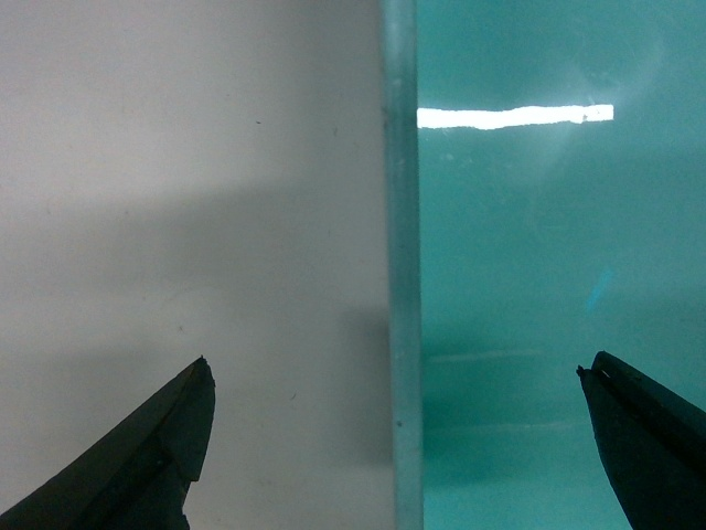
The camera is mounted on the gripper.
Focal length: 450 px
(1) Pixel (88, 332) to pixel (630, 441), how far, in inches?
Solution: The distance is about 6.4 in.
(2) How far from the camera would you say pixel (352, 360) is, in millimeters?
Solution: 159 mm.
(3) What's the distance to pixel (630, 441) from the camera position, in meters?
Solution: It's about 0.084 m away.
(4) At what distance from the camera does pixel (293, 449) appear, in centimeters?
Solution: Pixel (293, 449) sits about 16.8 cm away.
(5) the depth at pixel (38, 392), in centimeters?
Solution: Approximately 15.9 cm.
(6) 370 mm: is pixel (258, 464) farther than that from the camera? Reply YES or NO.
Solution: NO
